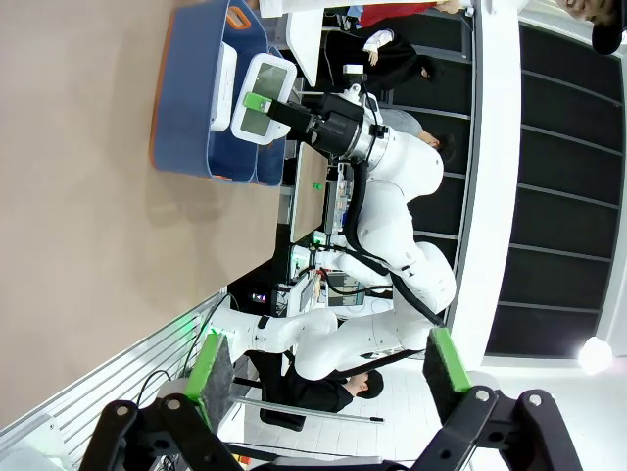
distance camera the point at 547,97
Use metres.
=> 3.61
How far into the scene is the point at 548,222, counting from the camera? Use metres.
=> 3.86
distance from camera to the point at 573,77? Use metres.
=> 3.47
Can you tell how far the point at 588,208 is from the camera? Use metres.
=> 3.71
What depth does the camera see the point at 498,142 at? Use metres.
=> 3.81
If I'm looking through this camera, how far away is the point at 482,184? Use metres.
=> 3.93
Distance from the point at 507,155 to the point at 547,97? Use metres.
=> 1.04
